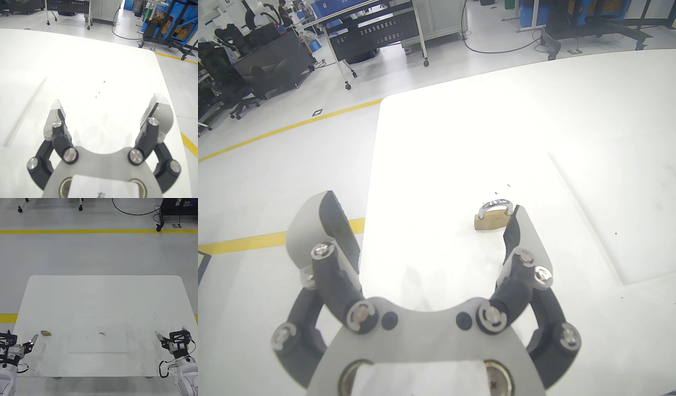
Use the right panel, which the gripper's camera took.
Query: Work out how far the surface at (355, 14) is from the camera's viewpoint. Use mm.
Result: Around 1779 mm.
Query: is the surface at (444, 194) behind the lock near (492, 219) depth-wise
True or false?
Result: True.
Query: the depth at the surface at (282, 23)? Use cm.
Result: Around 268.9 cm.
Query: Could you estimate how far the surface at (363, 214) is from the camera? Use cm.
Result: Around 111.9 cm.
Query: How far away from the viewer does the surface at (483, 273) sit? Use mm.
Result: Around 206 mm.
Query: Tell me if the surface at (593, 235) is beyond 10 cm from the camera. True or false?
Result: True.
